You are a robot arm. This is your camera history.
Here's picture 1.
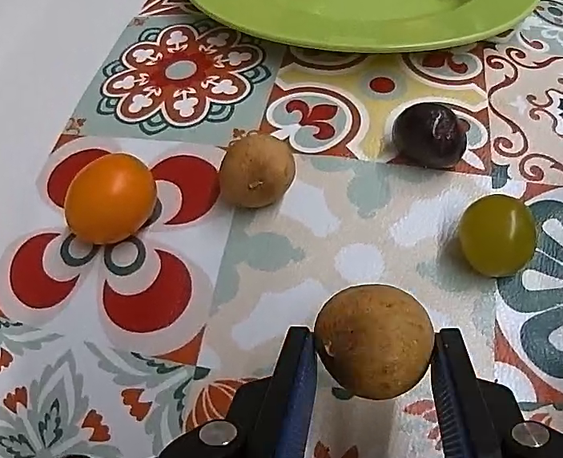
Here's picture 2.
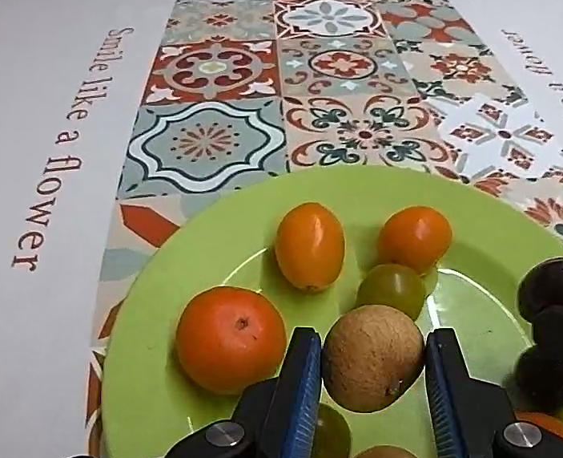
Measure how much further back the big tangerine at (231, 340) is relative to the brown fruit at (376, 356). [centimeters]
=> 6
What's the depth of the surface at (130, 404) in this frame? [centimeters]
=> 17
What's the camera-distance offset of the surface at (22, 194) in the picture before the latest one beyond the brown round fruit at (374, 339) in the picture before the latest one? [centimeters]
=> 10
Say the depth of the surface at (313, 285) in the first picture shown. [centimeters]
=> 17
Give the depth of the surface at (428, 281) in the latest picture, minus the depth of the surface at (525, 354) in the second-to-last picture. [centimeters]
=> 7
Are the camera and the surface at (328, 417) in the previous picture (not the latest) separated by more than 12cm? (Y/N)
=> Y
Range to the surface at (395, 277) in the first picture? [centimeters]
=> 17
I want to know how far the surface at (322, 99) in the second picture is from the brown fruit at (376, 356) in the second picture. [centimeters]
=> 25
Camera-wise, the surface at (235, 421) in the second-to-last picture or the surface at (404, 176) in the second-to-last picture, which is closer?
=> surface at (235, 421) in the second-to-last picture
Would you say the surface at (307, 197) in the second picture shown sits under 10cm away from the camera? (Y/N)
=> N
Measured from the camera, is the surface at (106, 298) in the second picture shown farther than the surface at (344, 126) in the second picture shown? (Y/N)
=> N
